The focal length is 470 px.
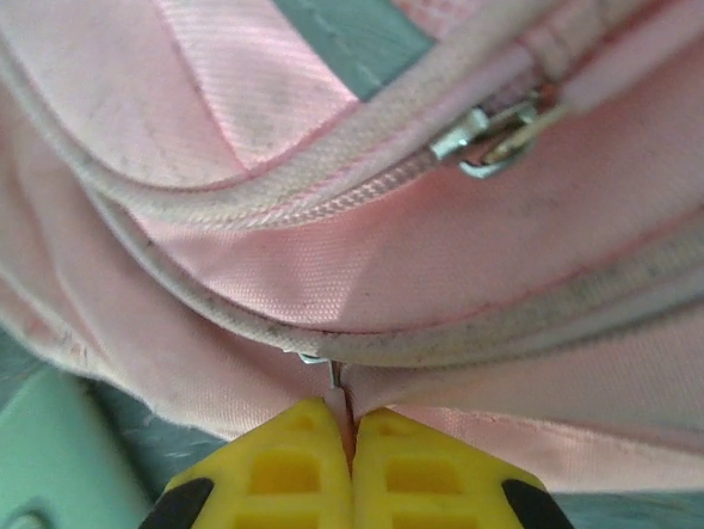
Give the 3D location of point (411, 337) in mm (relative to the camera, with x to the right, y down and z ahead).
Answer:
(11, 14, 90)

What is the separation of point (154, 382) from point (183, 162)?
0.202 feet

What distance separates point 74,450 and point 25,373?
0.192 feet

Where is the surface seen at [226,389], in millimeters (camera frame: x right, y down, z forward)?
(-31, 31, 116)

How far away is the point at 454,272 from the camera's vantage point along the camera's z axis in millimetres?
89

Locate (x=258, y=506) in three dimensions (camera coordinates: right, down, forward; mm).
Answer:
(-12, 31, 60)

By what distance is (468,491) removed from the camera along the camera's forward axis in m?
0.063

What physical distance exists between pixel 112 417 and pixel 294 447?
0.525ft

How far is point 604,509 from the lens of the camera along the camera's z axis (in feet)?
0.439

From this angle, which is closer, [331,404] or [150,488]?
[331,404]

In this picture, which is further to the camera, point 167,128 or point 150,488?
point 150,488

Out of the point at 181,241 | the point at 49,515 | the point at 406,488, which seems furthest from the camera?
the point at 49,515

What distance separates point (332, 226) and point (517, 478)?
0.055 metres

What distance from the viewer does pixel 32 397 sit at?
194 millimetres

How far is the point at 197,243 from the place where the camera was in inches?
4.02

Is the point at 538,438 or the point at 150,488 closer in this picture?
the point at 538,438

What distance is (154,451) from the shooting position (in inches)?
7.51

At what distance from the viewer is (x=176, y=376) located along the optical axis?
0.119 meters

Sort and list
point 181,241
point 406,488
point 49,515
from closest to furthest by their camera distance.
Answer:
point 406,488
point 181,241
point 49,515

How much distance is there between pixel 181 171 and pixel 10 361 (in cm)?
19.6

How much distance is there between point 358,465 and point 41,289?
4.39 inches

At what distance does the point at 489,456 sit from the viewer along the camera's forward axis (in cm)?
7.1

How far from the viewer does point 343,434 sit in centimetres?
7.9
